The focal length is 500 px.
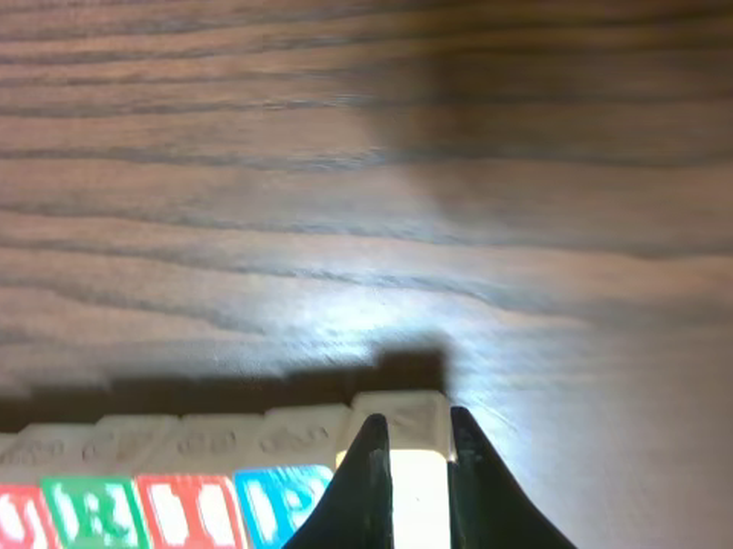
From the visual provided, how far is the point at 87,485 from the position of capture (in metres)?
0.151

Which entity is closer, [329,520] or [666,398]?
[329,520]

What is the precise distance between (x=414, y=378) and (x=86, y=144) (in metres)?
0.120

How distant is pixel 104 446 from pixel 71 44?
120mm

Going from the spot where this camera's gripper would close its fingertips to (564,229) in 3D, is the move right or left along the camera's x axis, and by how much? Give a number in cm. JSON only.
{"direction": "right", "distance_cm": 4.9}

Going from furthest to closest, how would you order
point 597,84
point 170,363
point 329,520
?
point 170,363
point 597,84
point 329,520

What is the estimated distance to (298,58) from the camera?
13.2 cm

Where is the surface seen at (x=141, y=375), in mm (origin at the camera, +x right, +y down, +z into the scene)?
(-76, 34, 173)

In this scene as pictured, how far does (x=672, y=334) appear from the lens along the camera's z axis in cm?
14.1

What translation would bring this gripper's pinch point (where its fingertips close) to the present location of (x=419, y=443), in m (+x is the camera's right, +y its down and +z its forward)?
(0.008, 0.013, 0.044)

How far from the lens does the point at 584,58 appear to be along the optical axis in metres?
0.121

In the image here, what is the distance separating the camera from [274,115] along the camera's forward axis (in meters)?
0.138

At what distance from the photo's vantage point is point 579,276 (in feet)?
0.458

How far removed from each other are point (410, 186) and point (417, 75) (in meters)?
0.029

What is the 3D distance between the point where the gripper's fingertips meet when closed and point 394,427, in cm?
5.3

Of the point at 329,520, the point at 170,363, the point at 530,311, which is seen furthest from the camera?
the point at 170,363

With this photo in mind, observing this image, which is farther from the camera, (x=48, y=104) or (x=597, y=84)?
(x=48, y=104)

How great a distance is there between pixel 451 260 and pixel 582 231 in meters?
0.038

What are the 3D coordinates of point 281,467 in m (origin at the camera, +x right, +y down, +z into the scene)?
(-0.023, 0.054, 0.140)

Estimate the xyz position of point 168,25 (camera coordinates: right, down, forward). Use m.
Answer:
(-0.052, -0.066, 0.135)

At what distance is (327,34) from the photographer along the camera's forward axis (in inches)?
5.08

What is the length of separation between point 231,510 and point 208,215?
86mm

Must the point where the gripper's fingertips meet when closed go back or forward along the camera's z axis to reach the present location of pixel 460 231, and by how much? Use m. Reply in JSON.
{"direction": "forward", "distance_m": 0.046}

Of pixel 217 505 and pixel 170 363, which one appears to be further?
pixel 170 363

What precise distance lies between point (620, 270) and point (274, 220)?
0.102 metres

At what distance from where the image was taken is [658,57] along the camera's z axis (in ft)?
0.388

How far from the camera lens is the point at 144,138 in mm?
146
